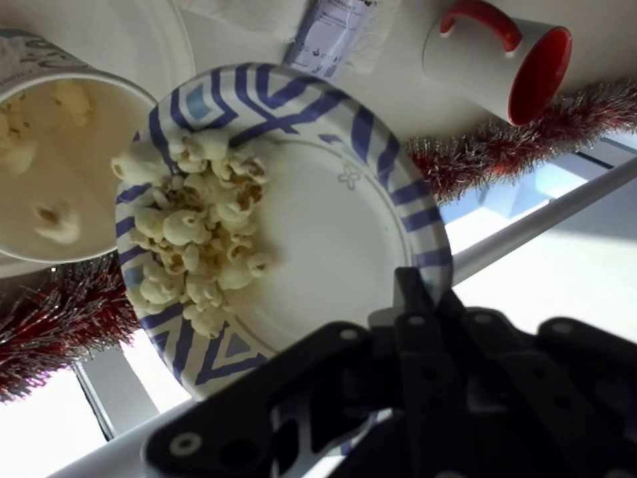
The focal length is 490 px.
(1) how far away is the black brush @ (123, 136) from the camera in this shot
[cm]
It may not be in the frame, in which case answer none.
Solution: none
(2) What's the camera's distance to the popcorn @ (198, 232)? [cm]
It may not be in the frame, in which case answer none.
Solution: About 20.0 cm from the camera.
